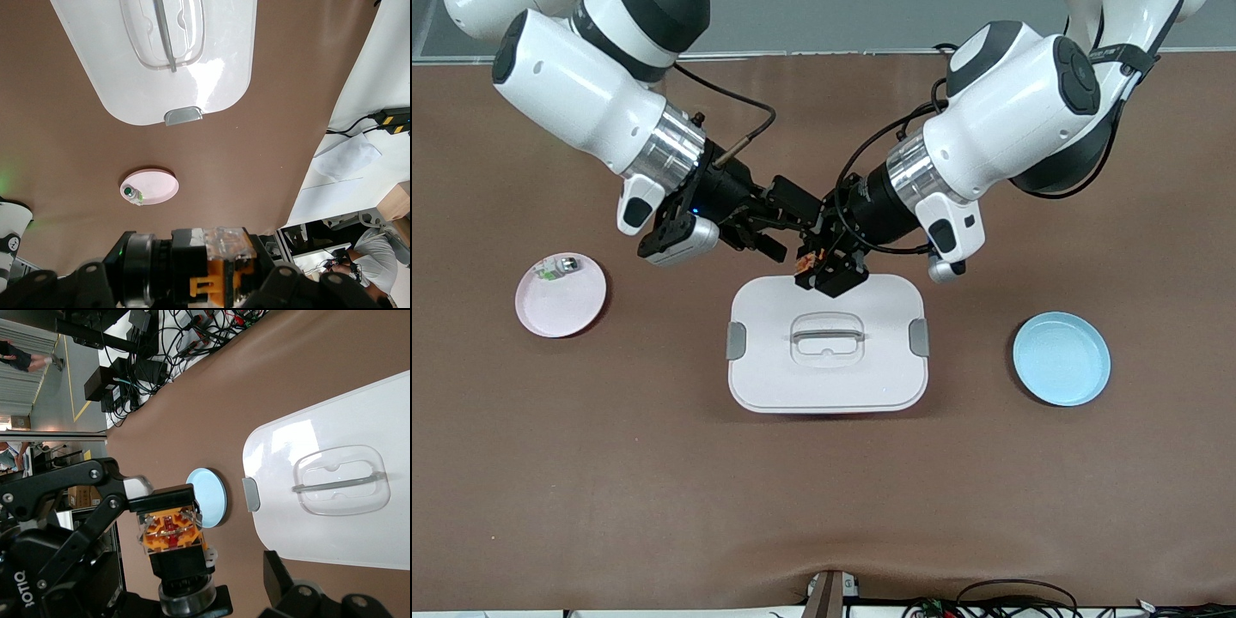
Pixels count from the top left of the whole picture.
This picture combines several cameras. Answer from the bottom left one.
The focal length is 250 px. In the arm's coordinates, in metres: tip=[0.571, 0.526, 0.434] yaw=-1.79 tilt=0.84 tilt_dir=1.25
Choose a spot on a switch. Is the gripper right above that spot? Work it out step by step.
Switch: pixel (172, 532)
Where the gripper would land: (343, 499)
Offset right in the picture: about -0.039 m
Offset up in the picture: about 0.005 m (as if seen from straight overhead; perspective puts the point's pixel below the landing spot)
Picture right, in the arm's axes = (cos(yaw), sin(yaw)) = (cos(-1.79), sin(-1.79)) = (-0.217, -0.976)
Picture up, in the arm's axes = (-sin(yaw), cos(yaw)) = (0.976, -0.217)
Move = offset right * picture right + offset up * picture up = -0.039 * (-0.217, -0.976) + 0.005 * (0.976, -0.217) = (0.013, 0.037) m
New position = tip + move = (0.571, 0.526) + (0.013, 0.037) = (0.584, 0.563) m
Distance to move = sqrt(0.013^2 + 0.037^2) = 0.039 m
Lined up (within 0.02 m)? 0.039 >= 0.02, so no
